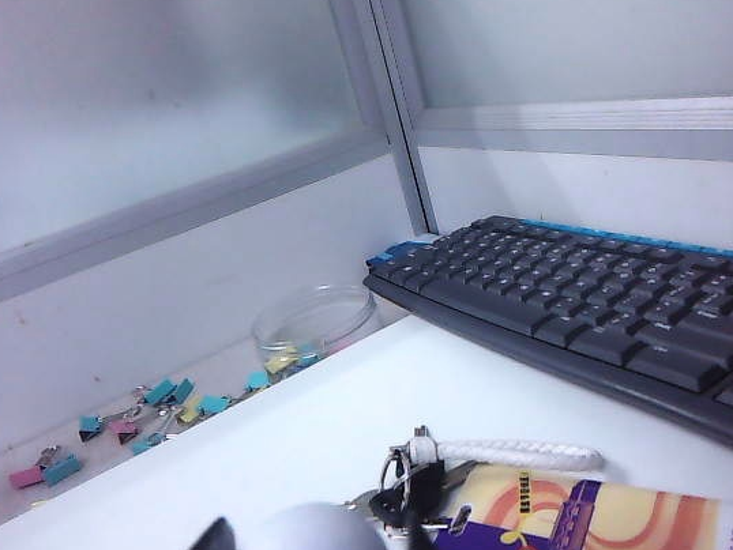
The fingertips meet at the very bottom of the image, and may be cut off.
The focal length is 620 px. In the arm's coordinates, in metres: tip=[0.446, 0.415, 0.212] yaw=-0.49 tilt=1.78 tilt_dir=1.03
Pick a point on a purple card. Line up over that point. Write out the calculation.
Purple card: pixel (591, 537)
Going straight down, the gripper lands at: (323, 523)
Offset right in the image ≈ 0.061 m
Offset up in the image ≈ 0.109 m (measured parallel to the ground, though from here the point appears below the landing spot)
Image right, in the arm's axes = (cos(yaw), sin(yaw)) = (cos(-0.49), sin(-0.49)) = (0.882, -0.471)
Image up, in the arm's axes = (-sin(yaw), cos(yaw)) = (0.471, 0.882)
Move = offset right × image right + offset up × image up = 0.061 × (0.882, -0.471) + 0.109 × (0.471, 0.882) = (0.105, 0.067) m
Target = tip + move = (0.446, 0.415) + (0.105, 0.067) = (0.551, 0.482) m
Length of the move = √(0.105² + 0.067²) = 0.125 m
Already lined up (within 0.02 m)? 0.125 ≥ 0.02, so no
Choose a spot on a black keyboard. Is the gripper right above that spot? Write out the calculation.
Black keyboard: pixel (619, 312)
Going straight down, the gripper lands at: (323, 523)
Offset right in the image ≈ 0.116 m
Offset up in the image ≈ 0.233 m
Image right, in the arm's axes = (cos(yaw), sin(yaw)) = (cos(-0.49), sin(-0.49)) = (0.882, -0.471)
Image up, in the arm's axes = (-sin(yaw), cos(yaw)) = (0.471, 0.882)
Move = offset right × image right + offset up × image up = 0.116 × (0.882, -0.471) + 0.233 × (0.471, 0.882) = (0.212, 0.151) m
Target = tip + move = (0.446, 0.415) + (0.212, 0.151) = (0.658, 0.566) m
Length of the move = √(0.212² + 0.151²) = 0.260 m
Lined up (within 0.02 m)? 0.260 ≥ 0.02, so no
